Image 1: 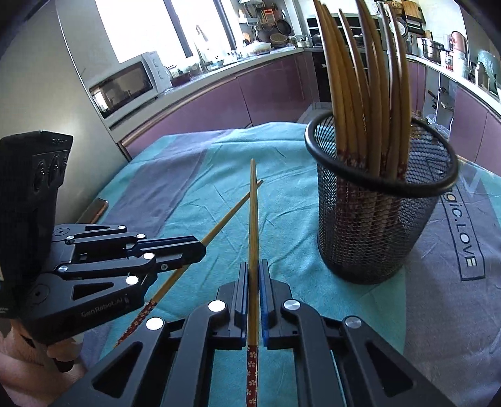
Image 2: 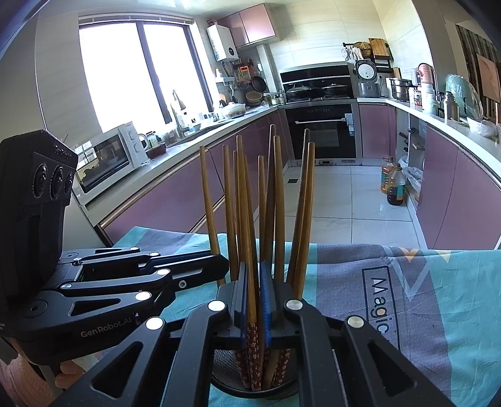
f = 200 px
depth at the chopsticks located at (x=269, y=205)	5.2 inches
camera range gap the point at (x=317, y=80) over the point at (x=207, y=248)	63.2 inches
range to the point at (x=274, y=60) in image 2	85.1 inches
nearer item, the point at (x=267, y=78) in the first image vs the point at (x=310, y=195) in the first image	the point at (x=310, y=195) in the first image
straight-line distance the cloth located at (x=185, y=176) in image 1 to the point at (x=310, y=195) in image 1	7.1 inches
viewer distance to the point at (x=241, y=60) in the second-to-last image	54.7 inches
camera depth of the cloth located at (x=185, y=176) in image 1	11.1 inches
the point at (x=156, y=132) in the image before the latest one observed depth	24.4 inches
